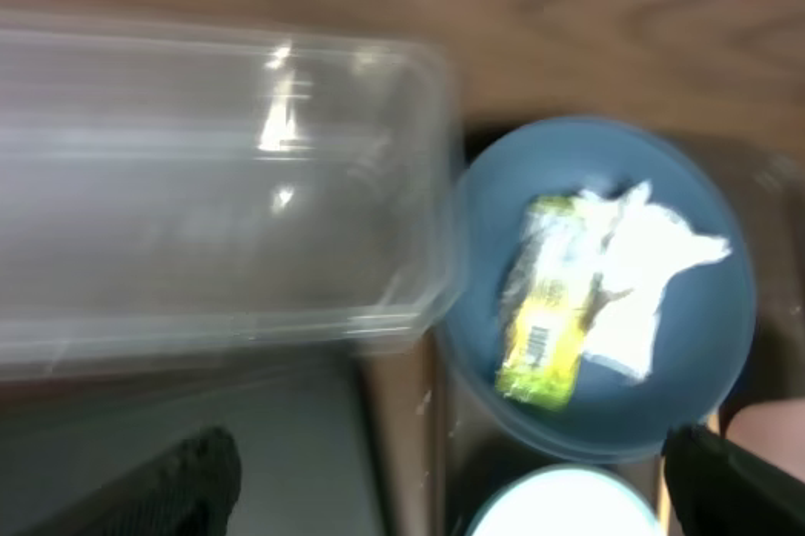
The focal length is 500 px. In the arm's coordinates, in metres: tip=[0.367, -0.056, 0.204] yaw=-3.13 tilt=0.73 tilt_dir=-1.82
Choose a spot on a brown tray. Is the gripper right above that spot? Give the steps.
Brown tray: pixel (481, 458)
Spot straight below the gripper: (365, 413)
Gap right in the image ≈ 0.071 m
Gap up in the image ≈ -0.027 m
Image right, in the arm's axes = (cos(yaw), sin(yaw)) = (cos(-3.13), sin(-3.13)) = (-1.000, -0.012)
Image up, in the arm's axes = (-sin(yaw), cos(yaw)) = (0.012, -1.000)
Move = gap right × image right + gap up × image up = 0.071 × (-1.000, -0.012) + (-0.027) × (0.012, -1.000) = (-0.071, 0.026) m
Target = tip + move = (0.367, -0.056) + (-0.071, 0.026) = (0.296, -0.030) m
Length of the move = √((-0.071)² + 0.026²) = 0.076 m
Lined up (within 0.02 m)? 0.076 ≥ 0.02, so no
